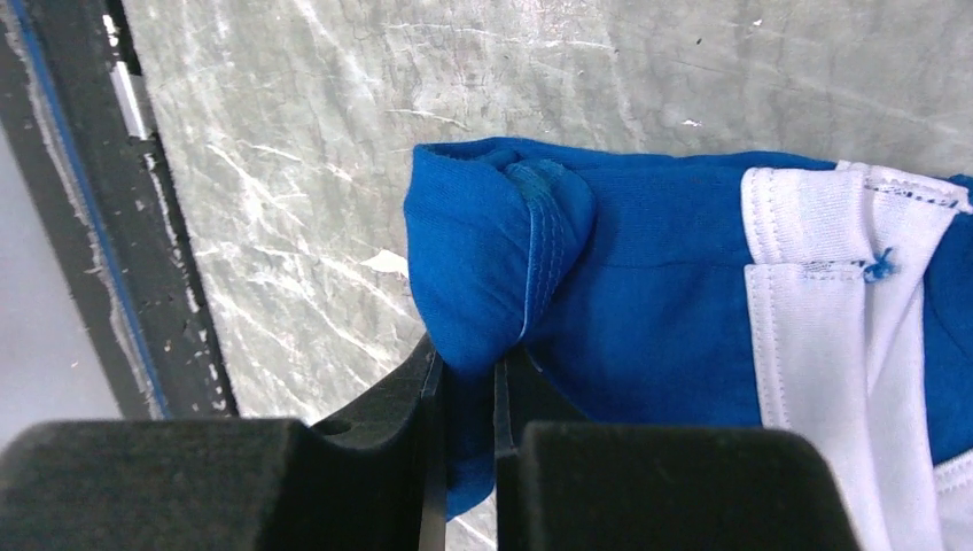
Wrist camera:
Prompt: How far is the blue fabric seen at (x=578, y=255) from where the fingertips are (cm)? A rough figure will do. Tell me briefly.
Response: The blue fabric seen at (x=578, y=255) lies roughly 5 centimeters from the fingertips.

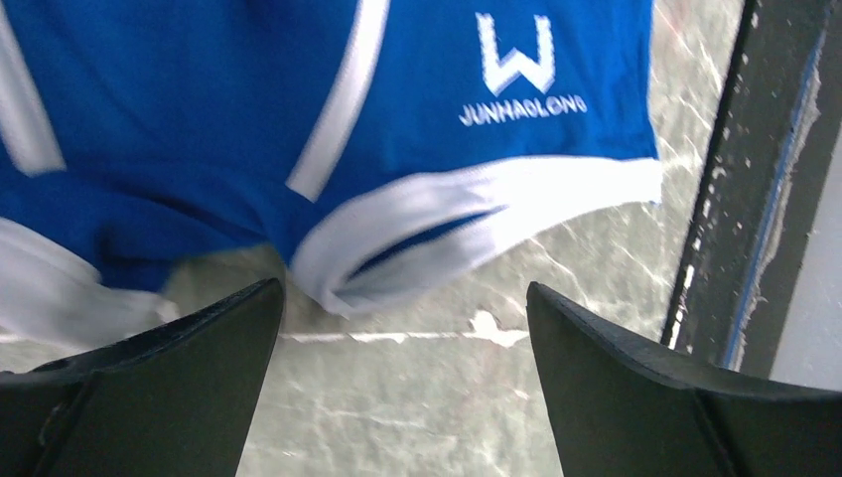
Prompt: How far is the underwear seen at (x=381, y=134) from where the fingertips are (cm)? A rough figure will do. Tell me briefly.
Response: The underwear seen at (x=381, y=134) lies roughly 6 centimeters from the fingertips.

